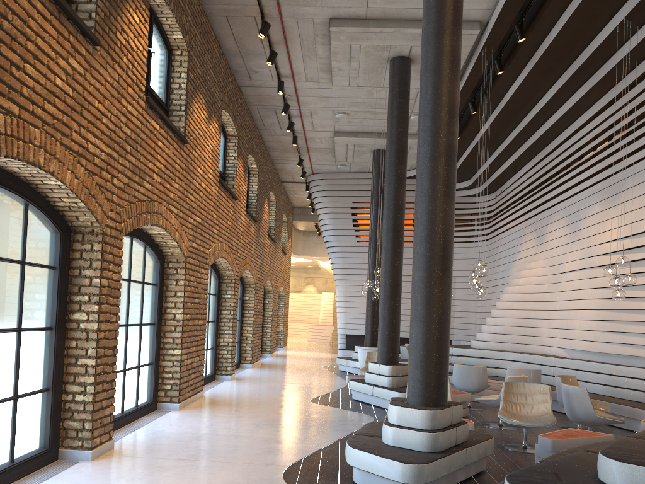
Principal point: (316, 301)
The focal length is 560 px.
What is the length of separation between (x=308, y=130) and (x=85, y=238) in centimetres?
963

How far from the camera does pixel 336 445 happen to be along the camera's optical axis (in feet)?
21.2

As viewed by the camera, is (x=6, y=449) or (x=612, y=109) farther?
(x=612, y=109)

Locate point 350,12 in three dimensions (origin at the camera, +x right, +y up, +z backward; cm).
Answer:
(53, 443, -850)

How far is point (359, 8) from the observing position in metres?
8.39

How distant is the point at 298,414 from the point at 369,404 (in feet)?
5.78

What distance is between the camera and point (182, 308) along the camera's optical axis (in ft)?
26.9

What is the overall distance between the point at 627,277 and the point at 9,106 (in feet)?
23.8

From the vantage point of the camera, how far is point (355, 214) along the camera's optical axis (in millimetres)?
18369

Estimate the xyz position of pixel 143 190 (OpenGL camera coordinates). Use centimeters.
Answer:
(-198, 128, -636)

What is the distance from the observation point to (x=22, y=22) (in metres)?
3.95

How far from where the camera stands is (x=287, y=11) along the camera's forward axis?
28.1ft

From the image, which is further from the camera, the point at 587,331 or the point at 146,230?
the point at 587,331

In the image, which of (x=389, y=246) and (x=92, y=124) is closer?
(x=92, y=124)

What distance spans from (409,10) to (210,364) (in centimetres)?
751

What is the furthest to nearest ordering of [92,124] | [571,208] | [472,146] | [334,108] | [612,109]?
1. [472,146]
2. [334,108]
3. [571,208]
4. [612,109]
5. [92,124]

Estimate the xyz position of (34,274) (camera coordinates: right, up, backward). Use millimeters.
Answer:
(-2474, 243, -4888)

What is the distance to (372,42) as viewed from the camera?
9.13 meters

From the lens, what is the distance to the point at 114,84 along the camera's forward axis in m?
5.46

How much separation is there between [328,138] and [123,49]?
944cm

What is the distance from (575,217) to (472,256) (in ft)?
22.1

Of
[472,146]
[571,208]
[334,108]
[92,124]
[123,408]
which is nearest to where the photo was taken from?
[92,124]

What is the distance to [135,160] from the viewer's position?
6.08 m
